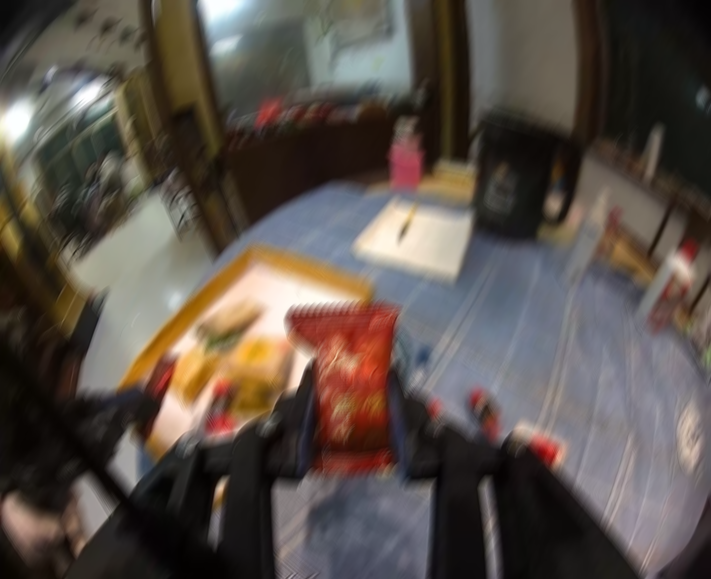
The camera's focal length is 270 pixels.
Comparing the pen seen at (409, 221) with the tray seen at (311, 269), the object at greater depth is the pen.
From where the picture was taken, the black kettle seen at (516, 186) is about 38 cm away.
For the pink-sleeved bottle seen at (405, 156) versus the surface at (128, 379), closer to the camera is the surface at (128, 379).
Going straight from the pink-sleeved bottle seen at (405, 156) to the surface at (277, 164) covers 85 cm.
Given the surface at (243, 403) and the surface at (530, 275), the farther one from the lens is the surface at (530, 275).
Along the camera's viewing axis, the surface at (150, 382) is 17 cm out.
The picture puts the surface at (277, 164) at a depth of 122 cm.
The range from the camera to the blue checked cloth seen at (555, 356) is 28 cm.
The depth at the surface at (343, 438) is 9 cm.
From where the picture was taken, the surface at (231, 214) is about 133 cm away.
